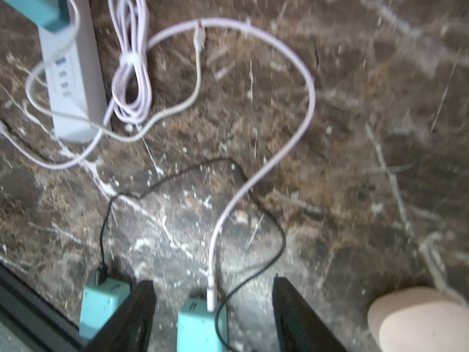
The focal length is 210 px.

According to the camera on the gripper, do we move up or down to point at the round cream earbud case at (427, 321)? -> down
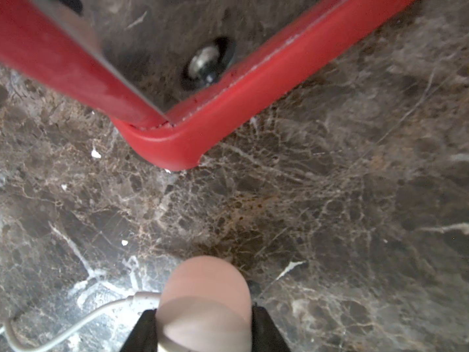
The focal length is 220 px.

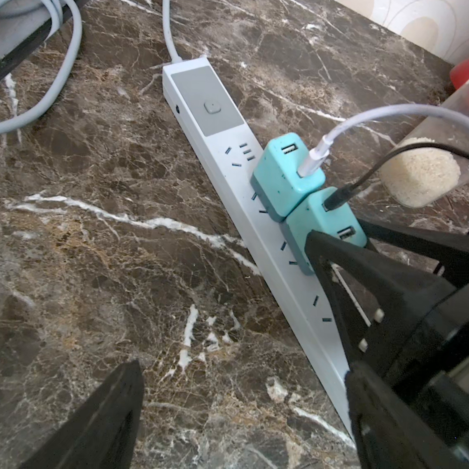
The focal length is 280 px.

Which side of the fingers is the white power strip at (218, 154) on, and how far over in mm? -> left by 18 mm
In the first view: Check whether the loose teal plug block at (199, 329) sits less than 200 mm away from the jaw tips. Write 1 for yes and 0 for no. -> 1
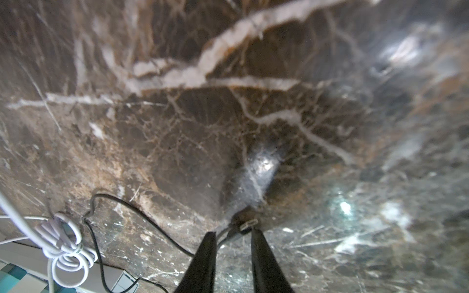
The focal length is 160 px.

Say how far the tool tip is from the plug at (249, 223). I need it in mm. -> roughly 12 mm
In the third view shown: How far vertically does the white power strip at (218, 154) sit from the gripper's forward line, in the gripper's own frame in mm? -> up by 33 mm
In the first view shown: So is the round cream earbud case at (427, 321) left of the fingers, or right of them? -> right
